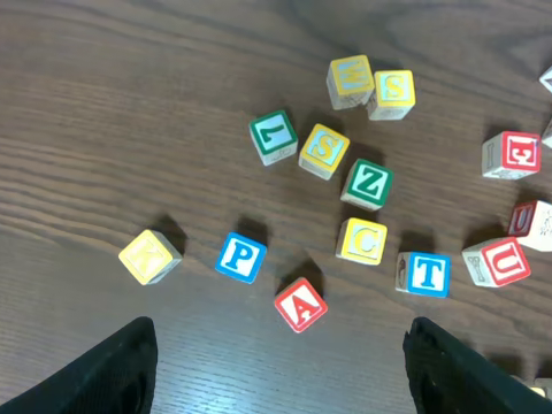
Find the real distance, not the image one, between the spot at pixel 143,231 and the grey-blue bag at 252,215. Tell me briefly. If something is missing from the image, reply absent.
absent

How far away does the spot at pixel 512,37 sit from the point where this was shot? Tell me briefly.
Close to 33.6 cm.

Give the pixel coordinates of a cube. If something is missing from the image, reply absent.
299,304

